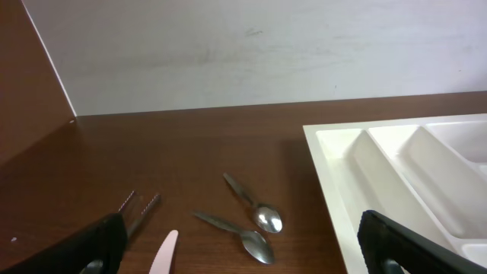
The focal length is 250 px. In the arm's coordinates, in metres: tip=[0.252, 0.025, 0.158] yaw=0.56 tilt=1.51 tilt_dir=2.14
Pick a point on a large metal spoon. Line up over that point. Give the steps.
Large metal spoon: at (257, 247)
Spot straight below the gripper: below the image
Offset right in the image ~ 0.000 m
Offset up in the image ~ 0.107 m
Image right, in the arm's axes = (cos(yaw), sin(yaw)) = (cos(0.56), sin(0.56)) = (0.847, 0.531)
Image up, in the arm's axes = (-sin(yaw), cos(yaw)) = (-0.531, 0.847)
Move = offset right * image right + offset up * image up = 0.000 * (0.847, 0.531) + 0.107 * (-0.531, 0.847) = (-0.057, 0.091) m
Target = tip + move = (0.252, 0.025) + (-0.057, 0.091) = (0.195, 0.116) m
Length of the move = sqrt((-0.057)**2 + 0.091**2) = 0.107 m
Lined up before moving (within 0.02 m)? 0.107 >= 0.02, so no
